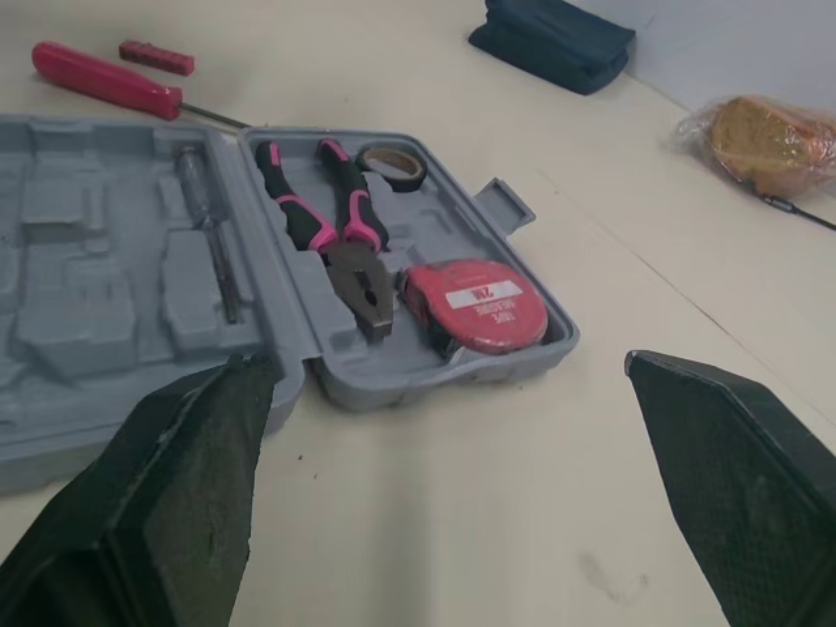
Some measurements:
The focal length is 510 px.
### Between the pink-handled screwdriver at 65,65 and the round red tape measure at 474,303, which would max() with key set to pixel x return, the pink-handled screwdriver at 65,65 or the round red tape measure at 474,303?
the round red tape measure

### Assuming the lens faces south, is the pink-handled screwdriver at 65,65 west or east of the black tape roll at 401,169?
east

